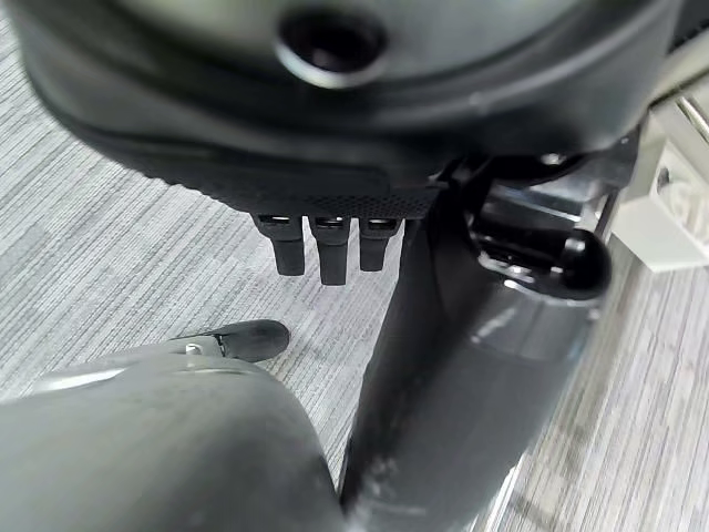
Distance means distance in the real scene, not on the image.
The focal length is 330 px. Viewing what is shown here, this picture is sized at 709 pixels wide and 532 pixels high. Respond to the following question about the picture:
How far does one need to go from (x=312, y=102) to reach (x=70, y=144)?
2.318 feet

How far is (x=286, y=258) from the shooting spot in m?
0.15

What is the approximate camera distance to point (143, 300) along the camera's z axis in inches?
21.37

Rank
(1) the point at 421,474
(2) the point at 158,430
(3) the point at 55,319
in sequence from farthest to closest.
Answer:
(3) the point at 55,319, (2) the point at 158,430, (1) the point at 421,474

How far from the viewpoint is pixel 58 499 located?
0.09m

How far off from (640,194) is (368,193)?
989mm

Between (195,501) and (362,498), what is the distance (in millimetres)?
53

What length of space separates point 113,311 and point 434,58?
2.097ft

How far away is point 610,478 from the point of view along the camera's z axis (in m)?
0.78

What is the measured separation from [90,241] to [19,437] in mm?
521

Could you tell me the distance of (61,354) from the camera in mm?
501

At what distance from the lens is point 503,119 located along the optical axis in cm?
4.8

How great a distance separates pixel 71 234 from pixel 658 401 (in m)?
1.31

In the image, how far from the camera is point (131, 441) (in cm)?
12.5

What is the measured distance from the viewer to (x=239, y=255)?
59.6 centimetres

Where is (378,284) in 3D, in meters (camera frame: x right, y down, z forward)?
(0.017, 0.011, 0.668)

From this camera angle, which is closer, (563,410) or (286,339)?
(286,339)

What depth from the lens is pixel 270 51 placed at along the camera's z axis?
0.04 m

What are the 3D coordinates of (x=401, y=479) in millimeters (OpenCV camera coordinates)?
(7, 44, 75)

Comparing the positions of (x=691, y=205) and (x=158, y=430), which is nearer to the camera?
(x=158, y=430)

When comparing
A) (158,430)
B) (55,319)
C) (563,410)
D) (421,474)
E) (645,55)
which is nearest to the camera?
(645,55)

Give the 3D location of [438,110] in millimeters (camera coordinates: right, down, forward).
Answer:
(10, -24, 48)

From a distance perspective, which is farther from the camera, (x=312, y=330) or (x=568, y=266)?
(x=312, y=330)
